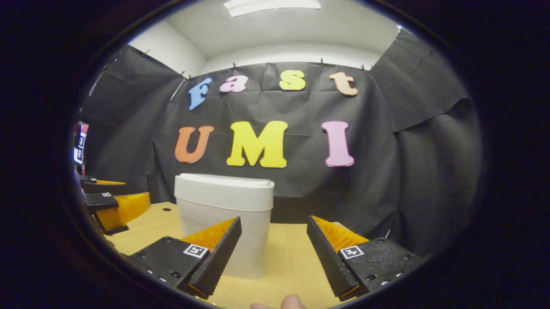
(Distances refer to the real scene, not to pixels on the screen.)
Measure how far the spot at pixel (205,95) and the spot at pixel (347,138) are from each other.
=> 110.6cm
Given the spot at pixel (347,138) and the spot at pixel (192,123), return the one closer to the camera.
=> the spot at pixel (347,138)
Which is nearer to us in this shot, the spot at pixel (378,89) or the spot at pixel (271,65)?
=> the spot at pixel (378,89)
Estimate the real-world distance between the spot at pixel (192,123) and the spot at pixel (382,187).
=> 136.3cm
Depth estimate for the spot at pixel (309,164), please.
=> 69.9cm
